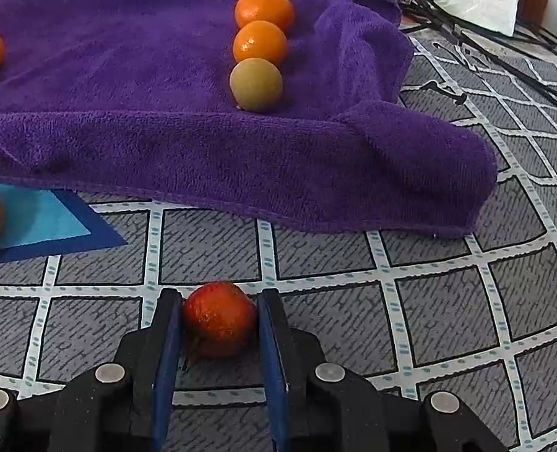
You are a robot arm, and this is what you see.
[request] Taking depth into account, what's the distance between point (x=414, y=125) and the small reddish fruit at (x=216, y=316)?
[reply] 9.4 cm
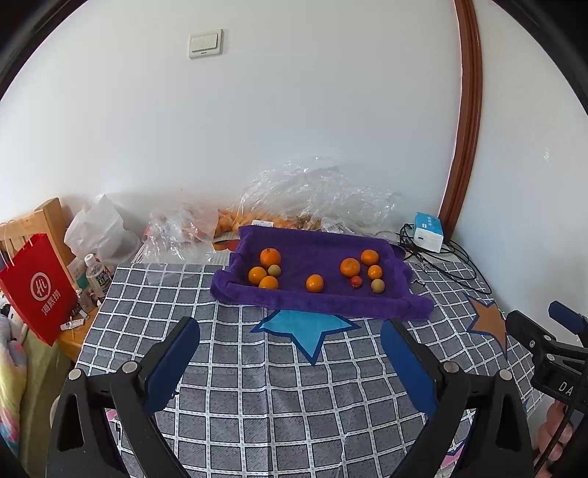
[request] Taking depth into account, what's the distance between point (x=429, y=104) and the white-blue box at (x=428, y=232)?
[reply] 40.4 cm
